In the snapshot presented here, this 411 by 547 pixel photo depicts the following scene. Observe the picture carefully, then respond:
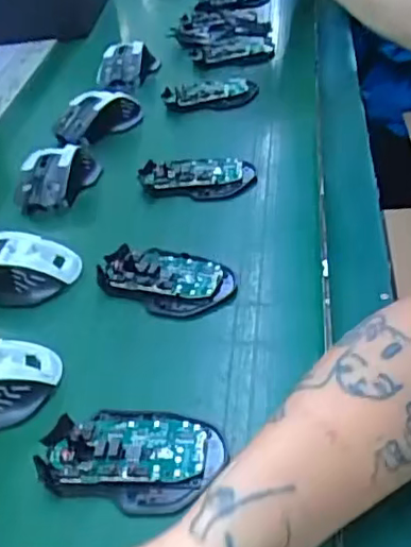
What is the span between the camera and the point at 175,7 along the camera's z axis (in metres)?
1.35

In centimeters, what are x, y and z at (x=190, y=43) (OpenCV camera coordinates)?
(-2.0, -33.7, 97.6)

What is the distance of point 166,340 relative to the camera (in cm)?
50.5

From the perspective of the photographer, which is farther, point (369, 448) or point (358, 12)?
point (358, 12)

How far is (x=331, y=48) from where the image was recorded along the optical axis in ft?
3.21

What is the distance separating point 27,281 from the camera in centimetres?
55.1

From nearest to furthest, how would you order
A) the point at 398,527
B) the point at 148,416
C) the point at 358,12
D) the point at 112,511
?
the point at 398,527 < the point at 112,511 < the point at 148,416 < the point at 358,12

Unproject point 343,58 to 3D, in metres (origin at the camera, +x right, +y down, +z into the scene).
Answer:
(0.199, -0.308, 0.937)

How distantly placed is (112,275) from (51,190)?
158 mm

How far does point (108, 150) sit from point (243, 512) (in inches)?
22.67

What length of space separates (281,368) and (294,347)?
23 mm

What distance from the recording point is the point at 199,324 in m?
0.51

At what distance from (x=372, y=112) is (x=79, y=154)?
521 millimetres

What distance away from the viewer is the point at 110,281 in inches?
21.57

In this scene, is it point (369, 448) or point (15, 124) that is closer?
point (369, 448)

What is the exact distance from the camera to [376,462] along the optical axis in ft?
1.01

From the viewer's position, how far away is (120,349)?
1.673 feet

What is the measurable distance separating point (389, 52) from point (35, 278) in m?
0.70

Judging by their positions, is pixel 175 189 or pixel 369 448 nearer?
pixel 369 448

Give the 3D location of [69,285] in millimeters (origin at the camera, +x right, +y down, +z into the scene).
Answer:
(-115, 11, 559)

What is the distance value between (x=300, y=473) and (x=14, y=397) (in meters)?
0.24

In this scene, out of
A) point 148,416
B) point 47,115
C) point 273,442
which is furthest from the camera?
point 47,115

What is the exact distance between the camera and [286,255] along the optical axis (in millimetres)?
570
